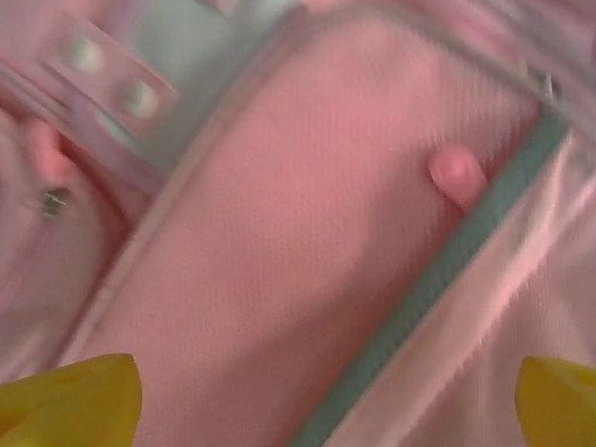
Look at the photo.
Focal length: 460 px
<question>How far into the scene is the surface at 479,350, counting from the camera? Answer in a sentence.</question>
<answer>The camera sees the surface at 479,350 at a depth of 129 millimetres.</answer>
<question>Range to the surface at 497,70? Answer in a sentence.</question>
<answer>The camera is separated from the surface at 497,70 by 134 millimetres.</answer>
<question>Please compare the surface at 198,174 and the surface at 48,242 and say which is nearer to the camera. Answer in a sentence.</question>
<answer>Out of the surface at 198,174 and the surface at 48,242, closest to the camera is the surface at 198,174.</answer>
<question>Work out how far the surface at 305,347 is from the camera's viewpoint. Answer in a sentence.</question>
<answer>The surface at 305,347 appears at a camera distance of 151 millimetres.</answer>
